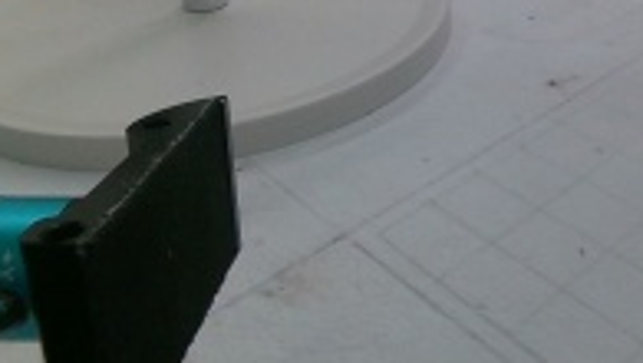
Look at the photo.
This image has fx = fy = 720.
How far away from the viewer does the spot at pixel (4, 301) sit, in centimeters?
8.2 centimeters.
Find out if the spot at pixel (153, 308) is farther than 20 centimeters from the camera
No.
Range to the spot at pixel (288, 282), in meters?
0.185 meters.
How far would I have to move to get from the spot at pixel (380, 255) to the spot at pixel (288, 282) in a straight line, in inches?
1.0 inches.
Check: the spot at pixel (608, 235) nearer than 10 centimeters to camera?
No.
